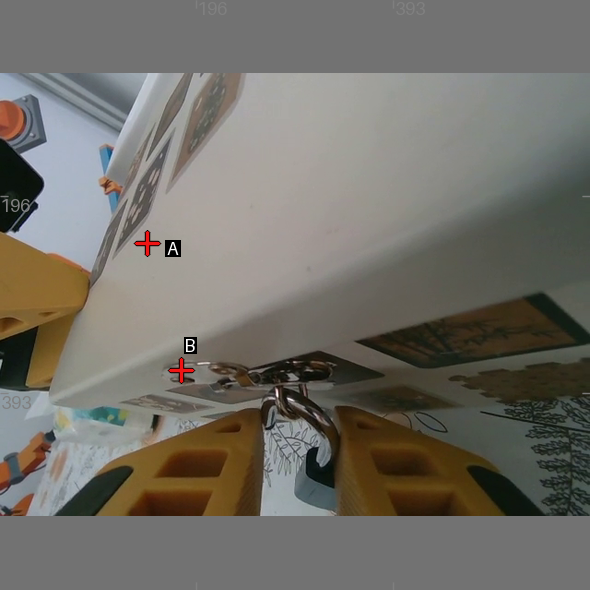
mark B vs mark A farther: Mark A
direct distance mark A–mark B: 40 mm
